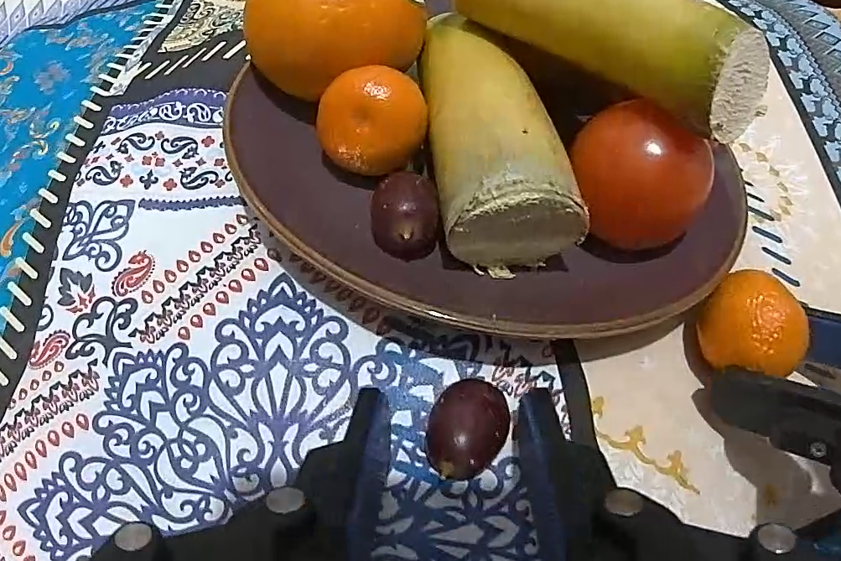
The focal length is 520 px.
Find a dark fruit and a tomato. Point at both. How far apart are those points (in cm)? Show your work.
Dark fruit: at (467, 423), depth ≈ 11.5 cm
Tomato: at (645, 173), depth ≈ 13.6 cm
Gap in the image plane ≈ 8.0 cm
Depth gap = 13.6 - 11.5 = 2.1 cm
Distance = sqrt(gap in the image plane^2 + depth gap^2) = sqrt(8.0^2 + 2.1^2) = 8.3 cm
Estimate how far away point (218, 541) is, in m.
0.067
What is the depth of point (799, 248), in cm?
18.2
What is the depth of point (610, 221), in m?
0.145
